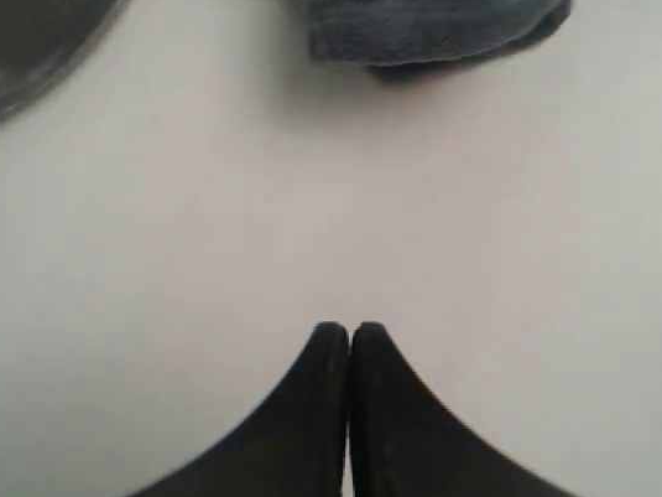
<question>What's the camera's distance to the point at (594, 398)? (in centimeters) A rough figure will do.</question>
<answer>The depth is 24 centimeters.</answer>
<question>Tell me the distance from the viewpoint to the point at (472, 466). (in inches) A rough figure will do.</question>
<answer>3 inches or so.</answer>
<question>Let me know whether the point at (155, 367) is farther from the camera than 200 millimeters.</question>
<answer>yes</answer>
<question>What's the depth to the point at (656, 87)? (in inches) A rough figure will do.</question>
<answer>10 inches from the camera.</answer>
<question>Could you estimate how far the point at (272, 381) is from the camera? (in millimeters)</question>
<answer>258 millimeters.</answer>
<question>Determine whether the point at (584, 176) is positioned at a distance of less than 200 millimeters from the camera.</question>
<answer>no</answer>
